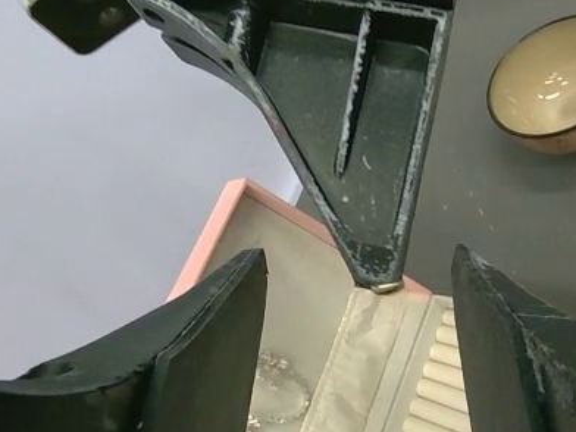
Does the spot at column 249, row 398 fall at a range of less than 4 inches from the camera? Write 1 for yes and 0 for no.
0
Determine the distance from the spot at column 485, row 319 to the spot at column 249, row 398. Measure in inches. Roughly is fine. Digits only.
2
From where this photo was taken, how far away is the spot at column 232, row 58? Measure in inches. Roughly is fine. Digits only.
7
Tell me if the spot at column 40, row 168 is nearer to the camera than 9 inches. Write 1 for yes and 0 for no.
0
In this picture, how far from the camera is the spot at column 450, row 384? Measure in inches. Roughly is fine. Digits only.
15
camera to the spot at column 250, row 384 distance pls
Measure in inches. Roughly is fine. Digits only.
5
What is the depth value of the spot at column 485, row 319? Measure in inches. Roughly is fine. Digits only.
4
Is the separation between the spot at column 553, row 47 and the camera under 31 inches? Write 1 for yes and 0 for no.
1
